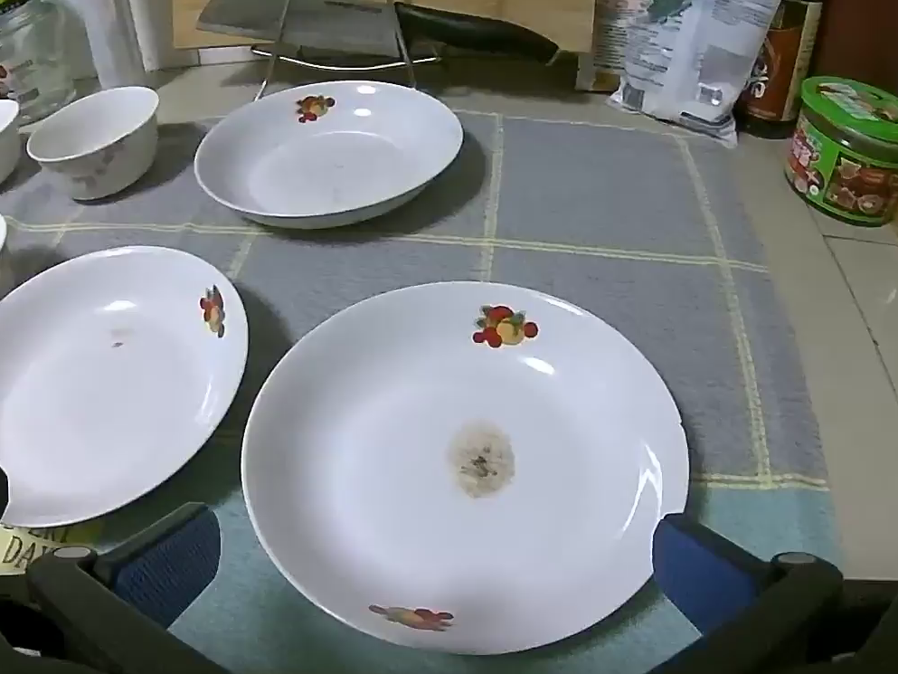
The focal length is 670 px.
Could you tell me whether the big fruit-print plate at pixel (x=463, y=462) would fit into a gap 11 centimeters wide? No.
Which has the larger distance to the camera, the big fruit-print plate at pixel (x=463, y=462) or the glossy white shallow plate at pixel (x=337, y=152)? The glossy white shallow plate.
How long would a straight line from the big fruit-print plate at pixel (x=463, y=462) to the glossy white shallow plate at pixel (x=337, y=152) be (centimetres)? 27.6 centimeters.
